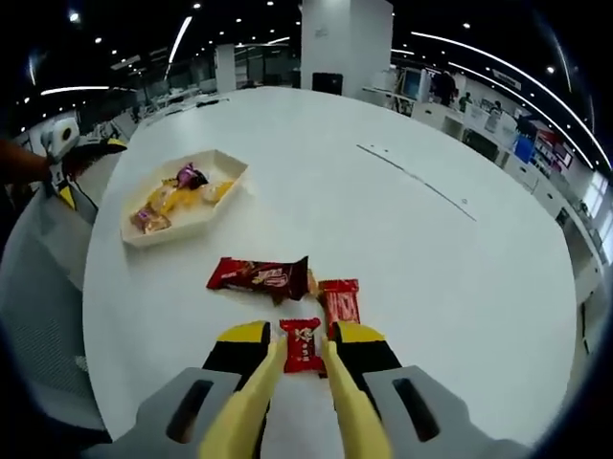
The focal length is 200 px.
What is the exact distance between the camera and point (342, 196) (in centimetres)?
27.5

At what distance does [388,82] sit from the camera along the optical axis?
1.814 metres

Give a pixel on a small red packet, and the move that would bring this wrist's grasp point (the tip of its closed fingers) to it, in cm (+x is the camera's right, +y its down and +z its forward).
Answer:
(301, 346), offset (-1.3, 2.6, 0.3)

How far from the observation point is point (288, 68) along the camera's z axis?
12.902 ft

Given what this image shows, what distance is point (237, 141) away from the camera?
42.8 centimetres

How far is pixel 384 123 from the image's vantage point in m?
0.591

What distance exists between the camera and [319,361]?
0.124 meters

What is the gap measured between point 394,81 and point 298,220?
274.1cm

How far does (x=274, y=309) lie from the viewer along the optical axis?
0.534ft

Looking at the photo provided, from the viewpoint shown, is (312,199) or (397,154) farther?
(397,154)

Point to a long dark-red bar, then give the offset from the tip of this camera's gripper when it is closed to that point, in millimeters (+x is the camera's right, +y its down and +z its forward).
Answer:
[261,275], offset (-46, -21, 36)

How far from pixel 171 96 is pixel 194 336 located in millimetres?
5821

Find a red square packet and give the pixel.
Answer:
(340, 301)

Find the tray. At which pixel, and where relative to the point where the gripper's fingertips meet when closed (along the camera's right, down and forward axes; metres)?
(144, 237), offset (-0.189, -0.052, 0.048)

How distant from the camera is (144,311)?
147 mm

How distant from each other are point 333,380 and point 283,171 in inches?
11.93

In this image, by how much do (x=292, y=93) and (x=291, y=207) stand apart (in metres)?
1.150

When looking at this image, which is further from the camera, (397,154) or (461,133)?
(461,133)

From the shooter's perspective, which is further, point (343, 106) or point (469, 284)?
point (343, 106)

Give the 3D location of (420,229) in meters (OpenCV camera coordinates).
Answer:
(0.153, -0.007, 0.234)

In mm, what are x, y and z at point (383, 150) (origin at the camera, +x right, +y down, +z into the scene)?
(182, -190, 404)
